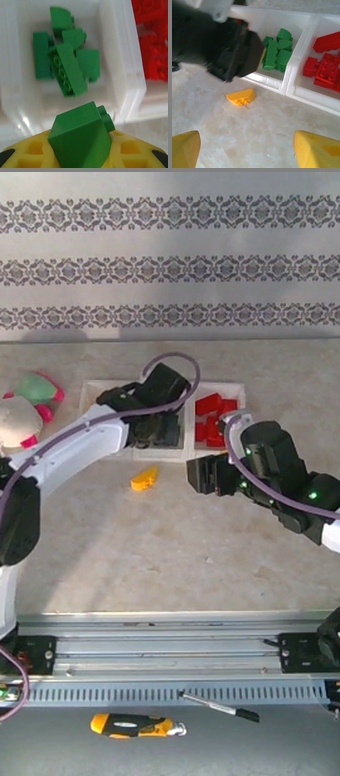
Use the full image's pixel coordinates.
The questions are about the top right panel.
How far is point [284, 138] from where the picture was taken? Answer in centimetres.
27.6 cm
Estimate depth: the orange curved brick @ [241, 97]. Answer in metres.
0.305 m
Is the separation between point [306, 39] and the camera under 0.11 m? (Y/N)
N
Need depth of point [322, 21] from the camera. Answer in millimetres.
298 mm
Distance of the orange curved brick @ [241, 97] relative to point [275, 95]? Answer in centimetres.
7.7 cm
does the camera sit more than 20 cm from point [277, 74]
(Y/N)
Y
